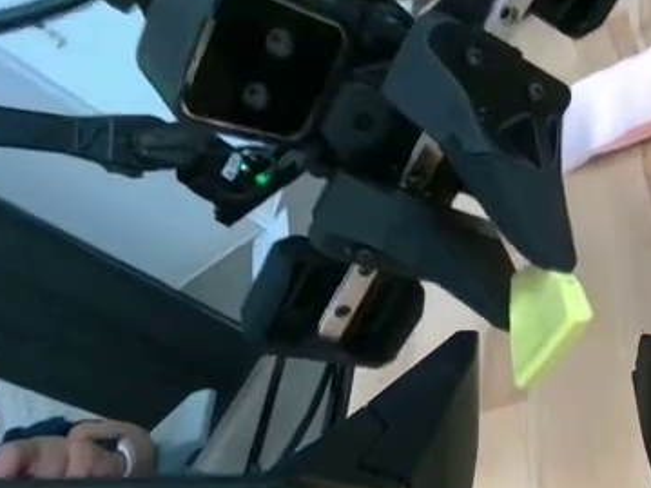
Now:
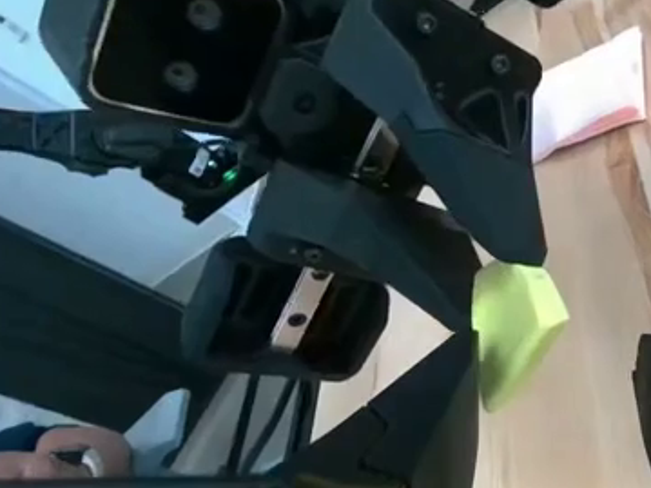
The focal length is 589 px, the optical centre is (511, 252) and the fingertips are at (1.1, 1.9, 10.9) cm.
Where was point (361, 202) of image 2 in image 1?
[409, 209]
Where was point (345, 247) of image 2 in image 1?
[395, 249]
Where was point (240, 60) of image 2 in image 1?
[305, 81]
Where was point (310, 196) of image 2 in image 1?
[365, 203]
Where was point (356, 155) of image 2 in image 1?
[403, 166]
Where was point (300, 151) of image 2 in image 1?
[354, 162]
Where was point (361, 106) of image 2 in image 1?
[413, 125]
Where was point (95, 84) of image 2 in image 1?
[186, 103]
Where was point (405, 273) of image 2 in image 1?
[450, 273]
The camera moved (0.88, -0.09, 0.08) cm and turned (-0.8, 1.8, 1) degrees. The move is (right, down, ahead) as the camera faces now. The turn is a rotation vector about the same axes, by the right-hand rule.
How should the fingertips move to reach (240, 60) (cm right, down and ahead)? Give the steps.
Match in image 1: (305, 81)
Lens distortion: small
Without the rotation = (305, 81) rotated by (0.8, -1.8, -1) degrees = (280, 74)
Shift in x = 280 - 240 = 40 px
Pixels from centre = 280 - 511 = -231 px
Depth = (focal length * move right - pixels from centre * move ahead) / shift = (589 * 0.88 - (-231) * 0.08) / 40 = (518.32 - (-18.48)) / 40 = 536.8 / 40 = 13.4 cm
Right of the camera = (x - centre x) * depth / focal length = (240 - 511) * 13.4 / 589 = -6.2 cm
Down from the camera = (y - centre y) * depth / focal length = (60 - 252) * 13.4 / 589 = -4.4 cm
Offset = (right, down, depth) - fingertips = (-6.2, -4.4, 13.4) - (1.1, 1.9, 10.9) = (-7.3, -6.3, 2.5) cm
Between the fingers? no
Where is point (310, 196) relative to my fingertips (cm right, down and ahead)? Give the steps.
Match in image 1: (365, 203)
Lens distortion: small
Without the rotation = (365, 203) rotated by (0.8, -1.8, -1) degrees = (344, 197)
Shift in x = 344 - 310 = 34 px
Pixels from centre = 344 - 511 = -167 px
Depth = (focal length * move right - pixels from centre * move ahead) / shift = (589 * 0.88 - (-167) * 0.08) / 34 = (518.32 - (-13.36)) / 34 = 531.68 / 34 = 15.6 cm
Right of the camera = (x - centre x) * depth / focal length = (310 - 511) * 15.6 / 589 = -5.3 cm
Down from the camera = (y - centre y) * depth / focal length = (196 - 252) * 15.6 / 589 = -1.5 cm
Offset = (right, down, depth) - fingertips = (-5.3, -1.5, 15.6) - (1.1, 1.9, 10.9) = (-6.4, -3.4, 4.7) cm
Between the fingers? no
